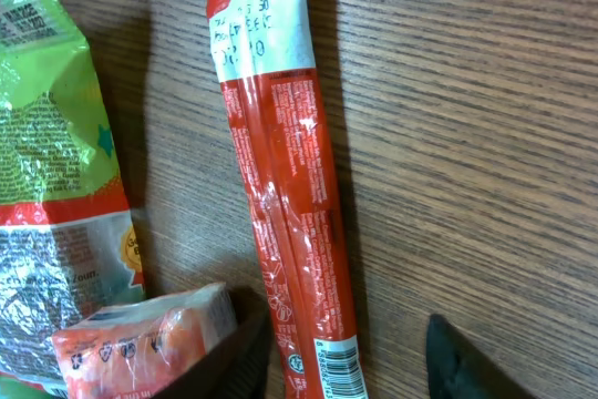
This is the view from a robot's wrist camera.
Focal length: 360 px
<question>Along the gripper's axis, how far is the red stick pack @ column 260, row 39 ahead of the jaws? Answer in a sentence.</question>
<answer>Moving straight along its axis, the tool tip reaches the level of the red stick pack @ column 260, row 39 after 0.035m.</answer>
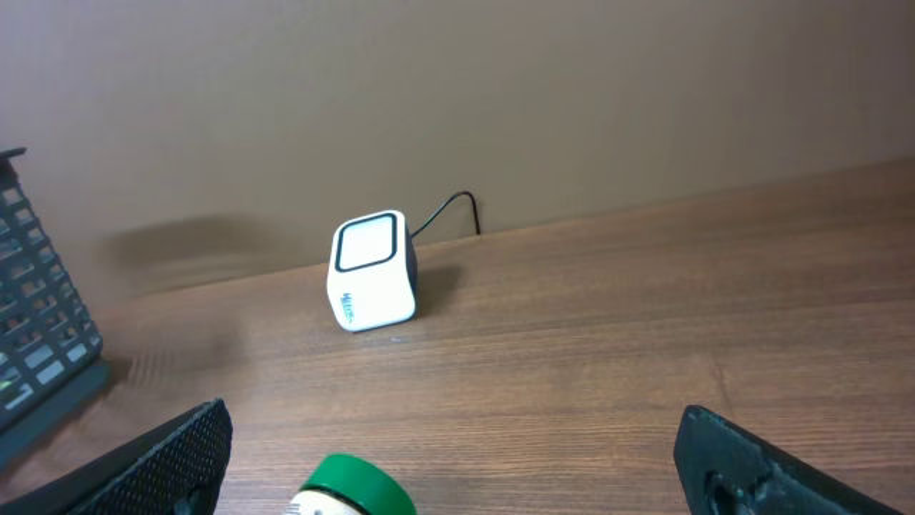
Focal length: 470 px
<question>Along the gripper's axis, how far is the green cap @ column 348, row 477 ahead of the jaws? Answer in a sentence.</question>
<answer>Moving straight along its axis, the tool tip reaches the level of the green cap @ column 348, row 477 after 0.101m.</answer>
